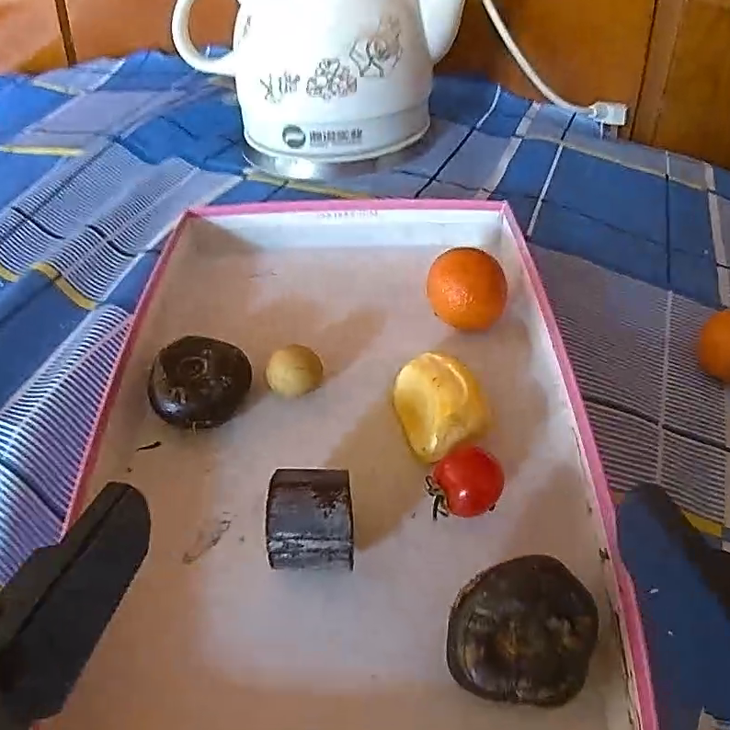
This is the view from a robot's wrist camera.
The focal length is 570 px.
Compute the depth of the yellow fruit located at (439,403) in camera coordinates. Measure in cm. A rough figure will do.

about 22 centimeters

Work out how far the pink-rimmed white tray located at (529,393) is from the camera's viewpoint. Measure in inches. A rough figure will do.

about 10 inches

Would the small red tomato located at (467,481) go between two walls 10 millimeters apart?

no

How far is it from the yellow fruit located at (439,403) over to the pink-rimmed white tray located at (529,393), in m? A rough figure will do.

about 0.05 meters

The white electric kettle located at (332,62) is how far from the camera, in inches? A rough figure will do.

about 13 inches

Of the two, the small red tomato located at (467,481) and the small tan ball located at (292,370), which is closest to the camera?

the small red tomato

